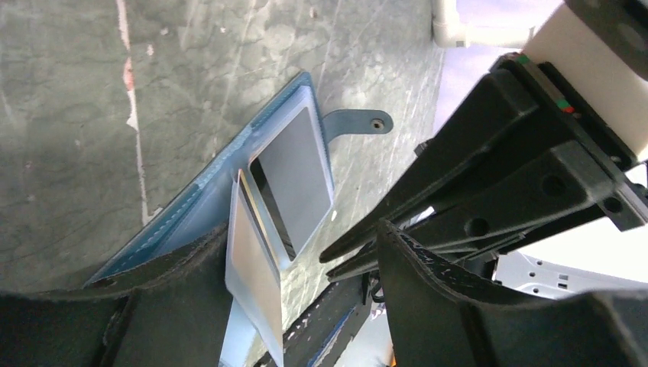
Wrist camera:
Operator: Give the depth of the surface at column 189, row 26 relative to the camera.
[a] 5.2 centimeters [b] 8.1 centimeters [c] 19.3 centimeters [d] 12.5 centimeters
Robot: [d] 12.5 centimeters
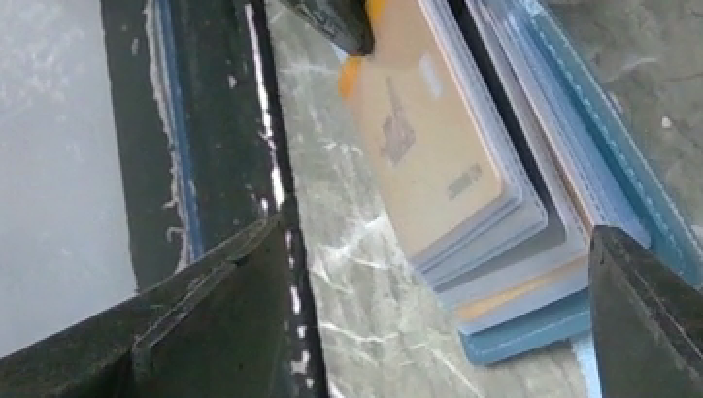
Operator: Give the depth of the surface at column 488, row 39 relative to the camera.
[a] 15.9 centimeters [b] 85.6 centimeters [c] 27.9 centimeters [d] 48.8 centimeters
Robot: [a] 15.9 centimeters
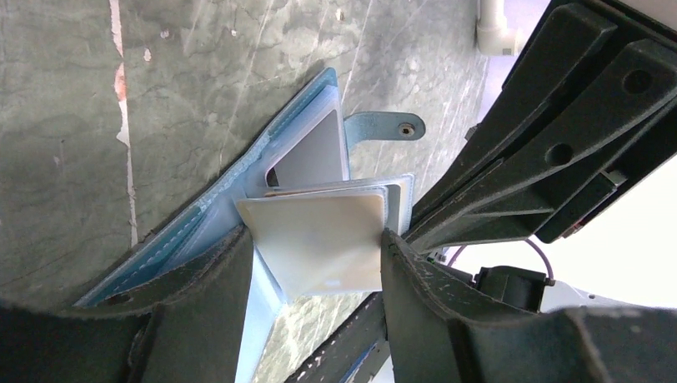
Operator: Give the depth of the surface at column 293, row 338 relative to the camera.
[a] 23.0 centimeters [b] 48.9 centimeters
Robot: [a] 23.0 centimeters
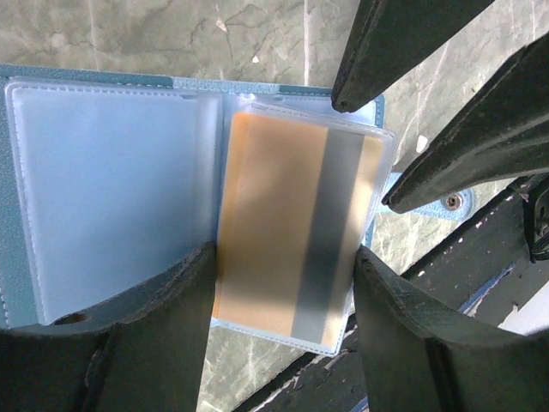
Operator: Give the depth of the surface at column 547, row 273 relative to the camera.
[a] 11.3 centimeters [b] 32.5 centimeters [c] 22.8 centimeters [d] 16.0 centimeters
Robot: [b] 32.5 centimeters
